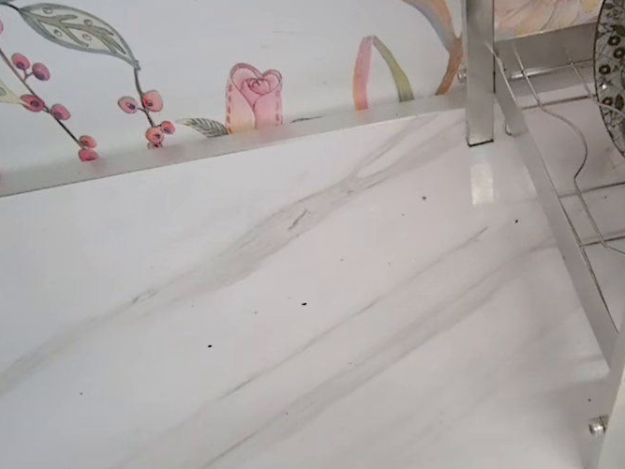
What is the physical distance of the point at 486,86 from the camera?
0.447m

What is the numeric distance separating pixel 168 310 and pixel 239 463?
0.122 m

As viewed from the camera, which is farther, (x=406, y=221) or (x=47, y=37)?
(x=47, y=37)

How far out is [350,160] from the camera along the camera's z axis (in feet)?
1.642

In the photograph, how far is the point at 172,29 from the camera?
1.735 feet

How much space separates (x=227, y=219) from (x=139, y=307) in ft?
0.278

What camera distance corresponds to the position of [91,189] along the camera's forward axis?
0.542m

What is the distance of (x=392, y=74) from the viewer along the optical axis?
0.553m

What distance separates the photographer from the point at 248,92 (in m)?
0.563

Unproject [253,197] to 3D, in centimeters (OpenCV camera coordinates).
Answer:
(-3.8, -2.3, 49.7)

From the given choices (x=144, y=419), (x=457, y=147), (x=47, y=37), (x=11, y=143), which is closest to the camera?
(x=144, y=419)

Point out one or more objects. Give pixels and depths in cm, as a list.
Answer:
- worktop [349,401]: 36.8 cm

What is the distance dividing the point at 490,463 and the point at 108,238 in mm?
316

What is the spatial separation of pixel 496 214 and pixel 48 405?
0.305 metres

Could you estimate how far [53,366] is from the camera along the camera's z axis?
437 millimetres

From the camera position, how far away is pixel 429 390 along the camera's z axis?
0.359 metres

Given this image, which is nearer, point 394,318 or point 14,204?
point 394,318

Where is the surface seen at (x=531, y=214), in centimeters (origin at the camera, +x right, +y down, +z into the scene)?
(15.4, -1.4, 42.6)
